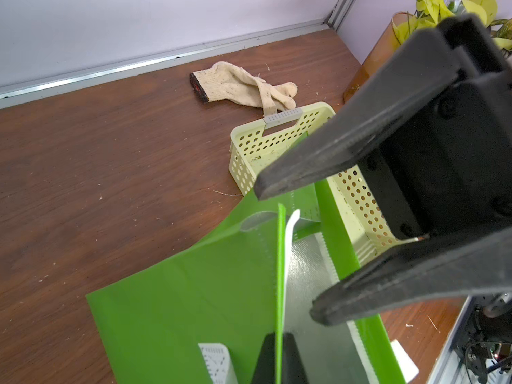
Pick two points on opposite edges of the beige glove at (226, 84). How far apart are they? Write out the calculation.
True span: about 20.5 cm
Edge pixels: (190, 76), (292, 99)
Span in pixels = sqrt((292 - 190)^2 + (99 - 76)^2) = 105 px
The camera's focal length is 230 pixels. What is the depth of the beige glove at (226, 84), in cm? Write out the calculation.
Distance = focal length * true span / span in pixels = 230 * 20.5 / 105 = 44.9 cm
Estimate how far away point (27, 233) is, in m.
0.28
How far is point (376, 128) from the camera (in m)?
0.08
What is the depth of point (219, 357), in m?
0.12
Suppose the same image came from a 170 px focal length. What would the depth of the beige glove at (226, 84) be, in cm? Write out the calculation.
Distance = focal length * true span / span in pixels = 170 * 20.5 / 105 = 33.2 cm
